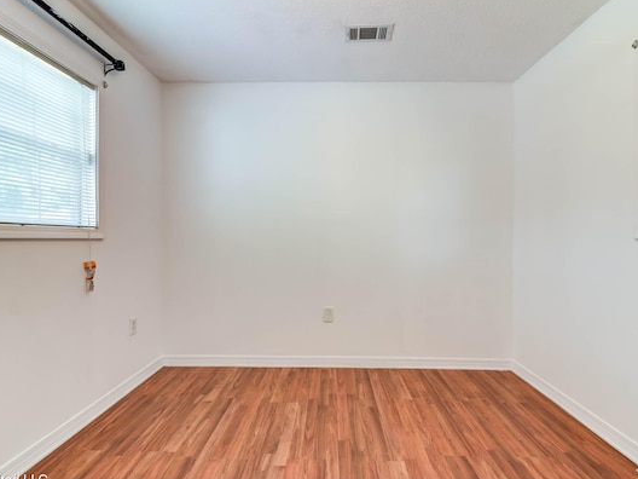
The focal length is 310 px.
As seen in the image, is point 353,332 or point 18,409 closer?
point 18,409

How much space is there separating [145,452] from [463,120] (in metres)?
3.24

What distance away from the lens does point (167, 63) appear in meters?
2.50

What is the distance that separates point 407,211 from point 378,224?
11.1 inches

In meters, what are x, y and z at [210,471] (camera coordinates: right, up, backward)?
(-0.52, -1.12, -1.49)

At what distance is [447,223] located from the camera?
2678 millimetres

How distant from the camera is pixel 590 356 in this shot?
1.81m

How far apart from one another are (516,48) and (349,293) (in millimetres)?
2244

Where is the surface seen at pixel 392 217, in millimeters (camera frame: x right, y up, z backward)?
(656, 197, -2707)

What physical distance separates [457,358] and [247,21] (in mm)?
3022

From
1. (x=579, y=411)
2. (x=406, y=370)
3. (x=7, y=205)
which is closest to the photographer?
(x=7, y=205)

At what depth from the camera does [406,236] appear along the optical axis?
270cm

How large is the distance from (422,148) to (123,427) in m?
2.95

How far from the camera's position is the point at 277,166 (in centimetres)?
276

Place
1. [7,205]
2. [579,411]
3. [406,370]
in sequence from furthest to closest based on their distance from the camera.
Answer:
[406,370] > [579,411] > [7,205]

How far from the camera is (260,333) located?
9.07 ft

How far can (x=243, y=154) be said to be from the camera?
9.10 feet

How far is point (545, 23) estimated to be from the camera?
1.91 metres

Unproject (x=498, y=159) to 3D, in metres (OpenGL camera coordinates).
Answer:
(1.58, 0.70, -2.65)

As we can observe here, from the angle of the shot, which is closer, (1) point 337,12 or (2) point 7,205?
(2) point 7,205

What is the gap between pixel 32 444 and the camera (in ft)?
5.17

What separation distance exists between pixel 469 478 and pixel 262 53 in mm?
2893
